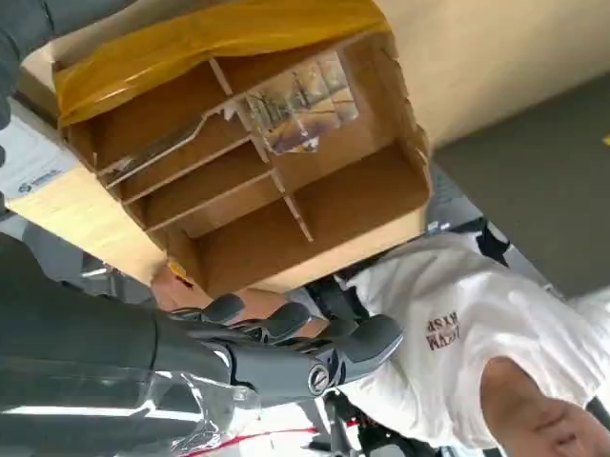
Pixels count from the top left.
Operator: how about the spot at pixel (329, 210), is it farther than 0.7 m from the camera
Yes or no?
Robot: no
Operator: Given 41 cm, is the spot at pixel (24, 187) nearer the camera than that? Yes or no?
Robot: yes
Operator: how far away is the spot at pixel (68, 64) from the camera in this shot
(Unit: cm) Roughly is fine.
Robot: Depth: 26 cm.
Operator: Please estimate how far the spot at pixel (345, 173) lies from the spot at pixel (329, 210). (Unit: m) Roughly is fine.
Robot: Somewhere around 0.04 m.
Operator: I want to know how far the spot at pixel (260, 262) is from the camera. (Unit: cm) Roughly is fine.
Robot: Approximately 34 cm.
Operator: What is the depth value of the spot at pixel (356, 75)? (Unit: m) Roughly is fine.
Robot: About 0.31 m from the camera.
